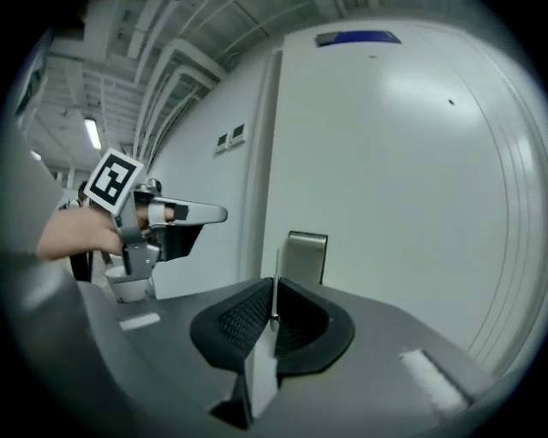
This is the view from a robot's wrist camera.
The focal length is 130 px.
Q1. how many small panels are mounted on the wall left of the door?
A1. There are two.

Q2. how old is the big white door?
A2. Can't tell the door's age from a photo.

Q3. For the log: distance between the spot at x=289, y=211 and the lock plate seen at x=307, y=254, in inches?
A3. Approximately 3.3 inches.

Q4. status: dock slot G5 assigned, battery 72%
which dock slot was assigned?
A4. Slot G5

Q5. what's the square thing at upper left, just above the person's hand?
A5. It's a black and white fiducial marker tag.

